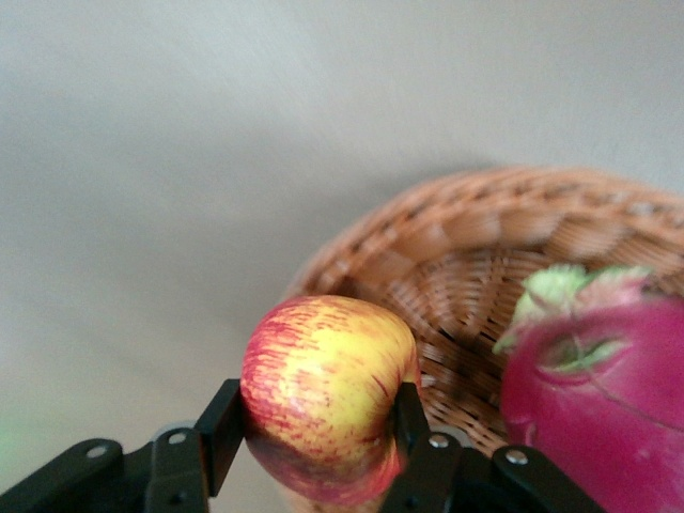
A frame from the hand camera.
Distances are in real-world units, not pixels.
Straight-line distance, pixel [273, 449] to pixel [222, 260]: 0.161 meters.
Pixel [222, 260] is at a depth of 0.274 meters.
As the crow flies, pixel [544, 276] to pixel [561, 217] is 0.028 meters.
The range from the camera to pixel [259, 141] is 0.256 meters.
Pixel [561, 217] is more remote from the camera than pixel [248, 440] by 0.024 meters.
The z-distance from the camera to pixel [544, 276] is 0.165 meters.
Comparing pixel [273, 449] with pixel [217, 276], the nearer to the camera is pixel [273, 449].
